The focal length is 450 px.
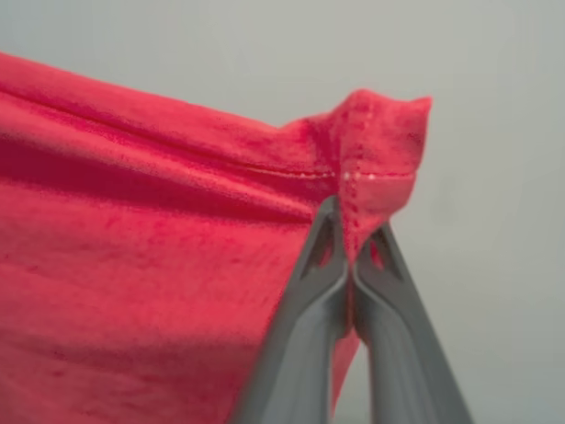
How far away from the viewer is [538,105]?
374 mm

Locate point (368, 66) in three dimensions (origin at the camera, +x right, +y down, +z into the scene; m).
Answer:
(0.081, -0.136, 0.404)

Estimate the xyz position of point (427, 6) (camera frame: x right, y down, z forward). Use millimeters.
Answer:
(126, -178, 365)

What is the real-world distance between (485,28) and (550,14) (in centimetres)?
5.3

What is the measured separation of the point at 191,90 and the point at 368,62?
0.621ft

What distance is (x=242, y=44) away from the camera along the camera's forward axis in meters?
0.432

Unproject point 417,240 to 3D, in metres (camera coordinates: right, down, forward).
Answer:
(0.149, 0.032, 0.487)

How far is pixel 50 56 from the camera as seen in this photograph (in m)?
0.504

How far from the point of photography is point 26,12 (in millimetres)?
486

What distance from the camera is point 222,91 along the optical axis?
465 millimetres

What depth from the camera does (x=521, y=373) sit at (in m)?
0.539

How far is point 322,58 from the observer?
41.5 centimetres

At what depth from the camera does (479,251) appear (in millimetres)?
470

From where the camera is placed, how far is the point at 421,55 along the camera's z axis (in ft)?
1.264
